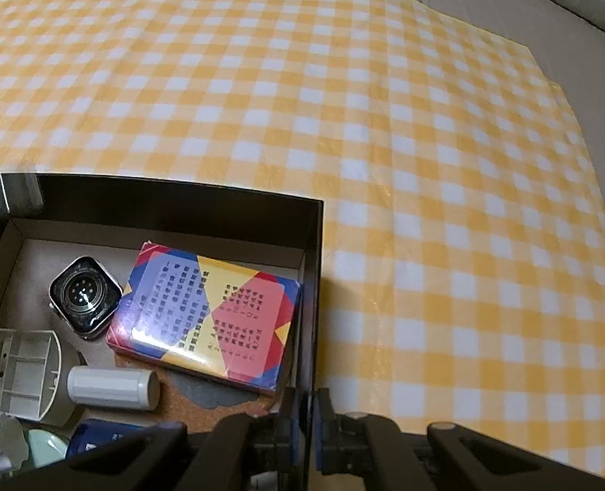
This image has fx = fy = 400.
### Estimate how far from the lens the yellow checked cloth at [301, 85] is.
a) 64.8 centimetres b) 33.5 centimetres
b

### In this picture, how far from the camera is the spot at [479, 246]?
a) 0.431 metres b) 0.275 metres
b

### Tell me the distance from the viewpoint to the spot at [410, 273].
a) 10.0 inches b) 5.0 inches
a

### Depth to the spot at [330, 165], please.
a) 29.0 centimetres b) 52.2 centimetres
a

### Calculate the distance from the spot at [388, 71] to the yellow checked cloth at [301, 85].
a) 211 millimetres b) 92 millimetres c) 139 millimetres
b

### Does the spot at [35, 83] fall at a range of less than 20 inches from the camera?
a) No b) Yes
b

